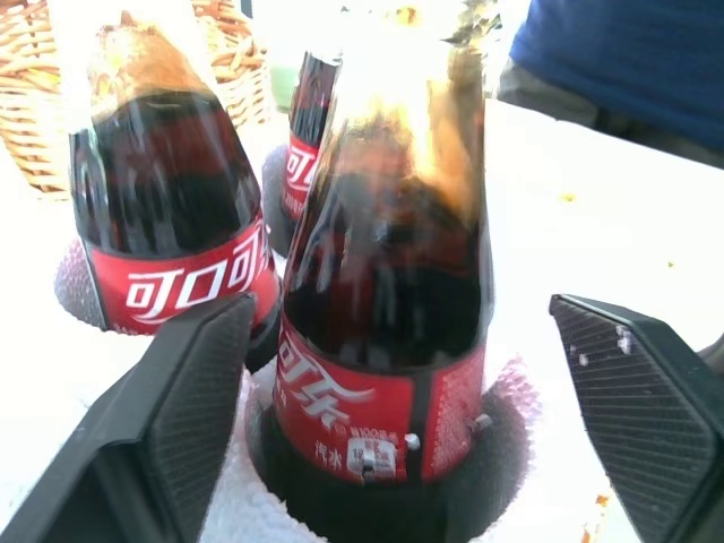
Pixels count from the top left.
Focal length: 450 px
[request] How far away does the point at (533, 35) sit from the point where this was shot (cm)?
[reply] 57.1 cm
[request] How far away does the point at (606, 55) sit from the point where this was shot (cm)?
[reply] 52.6 cm
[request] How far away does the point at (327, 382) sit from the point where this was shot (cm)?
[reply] 9.0 cm
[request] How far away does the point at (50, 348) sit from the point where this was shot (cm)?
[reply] 11.0 cm
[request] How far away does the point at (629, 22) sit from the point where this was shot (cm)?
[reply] 49.4 cm
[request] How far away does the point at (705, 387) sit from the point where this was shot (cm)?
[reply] 6.4 cm
